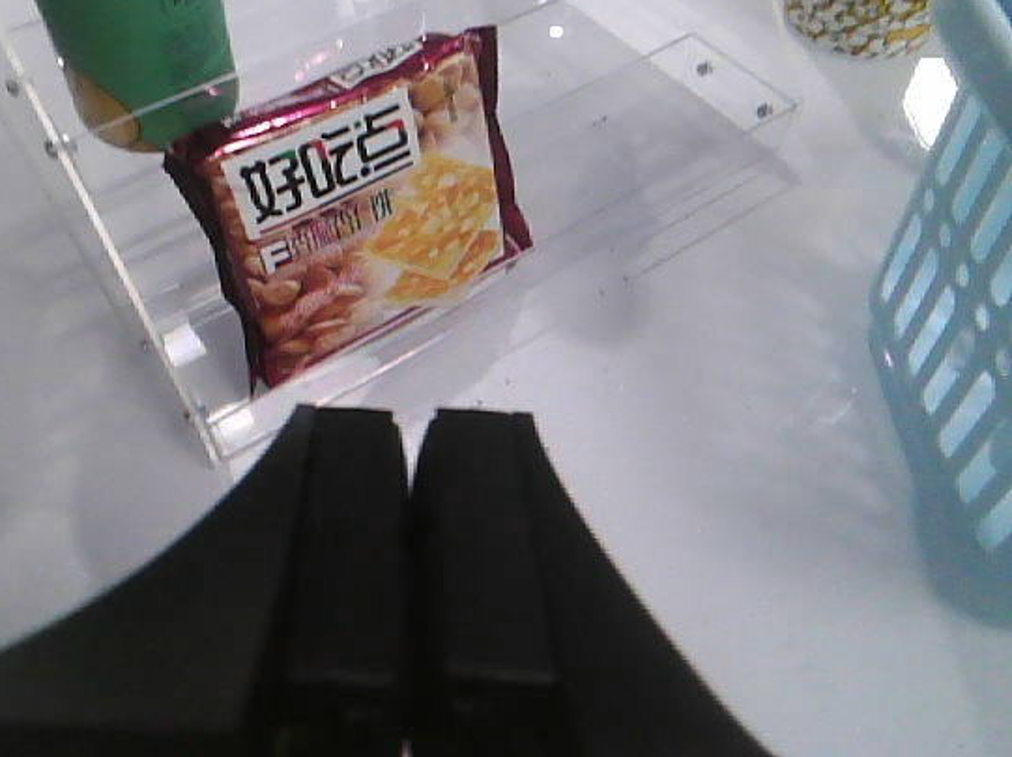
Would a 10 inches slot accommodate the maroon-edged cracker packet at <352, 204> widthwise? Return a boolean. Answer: true
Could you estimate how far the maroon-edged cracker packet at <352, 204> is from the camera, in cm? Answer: Its depth is about 36.3 centimetres.
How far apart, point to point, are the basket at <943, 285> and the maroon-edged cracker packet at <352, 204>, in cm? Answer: About 22.9 centimetres apart.
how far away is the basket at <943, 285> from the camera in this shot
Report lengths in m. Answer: The depth is 0.354 metres.
